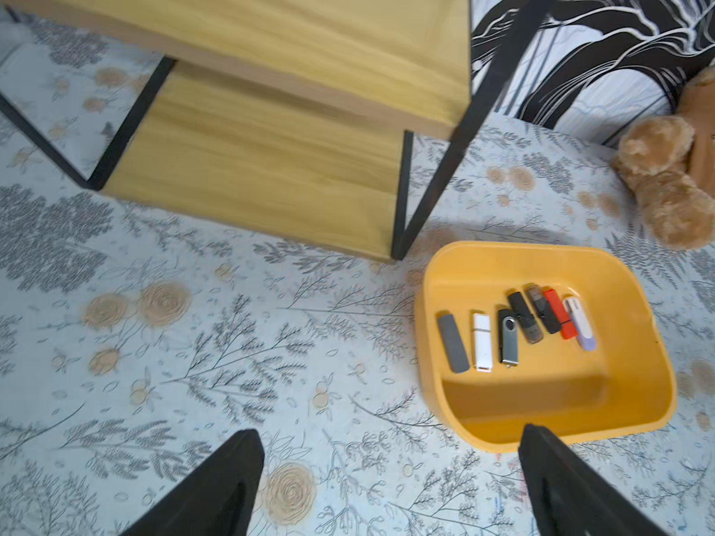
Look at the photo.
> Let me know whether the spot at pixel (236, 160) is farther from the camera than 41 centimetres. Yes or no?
No.
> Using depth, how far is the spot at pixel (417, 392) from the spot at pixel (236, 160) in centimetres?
Best guess: 28.7 centimetres.
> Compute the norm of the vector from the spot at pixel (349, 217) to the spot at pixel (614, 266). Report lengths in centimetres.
That's roughly 28.5 centimetres.
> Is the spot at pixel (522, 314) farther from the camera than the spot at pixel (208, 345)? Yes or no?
Yes.
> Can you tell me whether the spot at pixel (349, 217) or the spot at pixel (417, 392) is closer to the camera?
The spot at pixel (417, 392) is nearer the lens.
